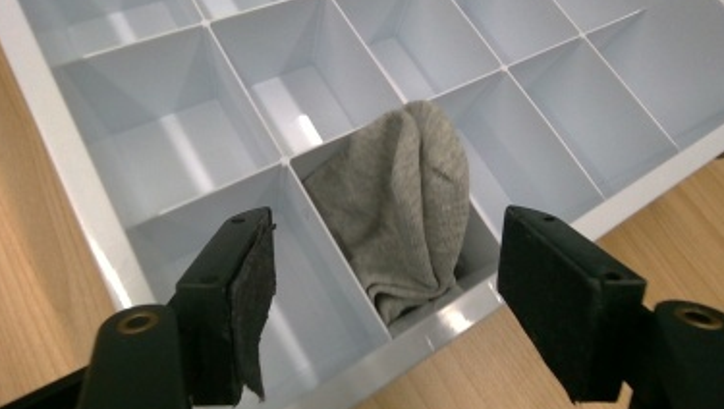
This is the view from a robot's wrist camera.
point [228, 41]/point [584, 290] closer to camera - Point [584, 290].
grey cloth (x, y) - [398, 207]
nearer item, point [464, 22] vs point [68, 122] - Point [68, 122].
